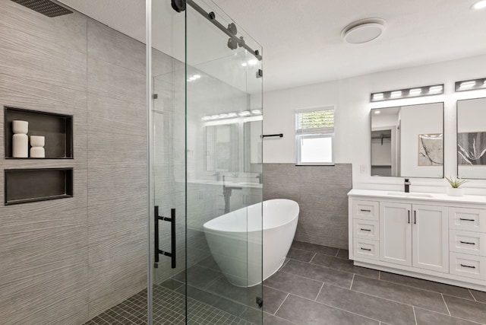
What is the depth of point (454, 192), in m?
2.771
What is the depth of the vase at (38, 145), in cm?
173.0
